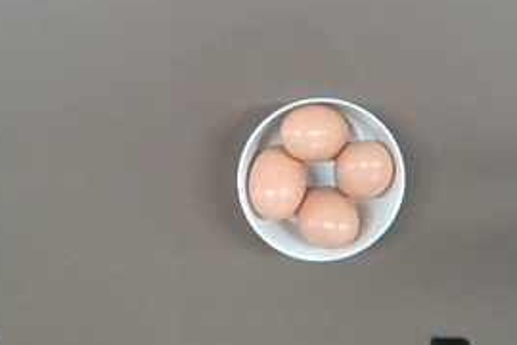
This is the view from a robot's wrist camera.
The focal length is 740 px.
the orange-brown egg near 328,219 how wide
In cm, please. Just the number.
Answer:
4
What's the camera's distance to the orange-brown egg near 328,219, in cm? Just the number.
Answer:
54
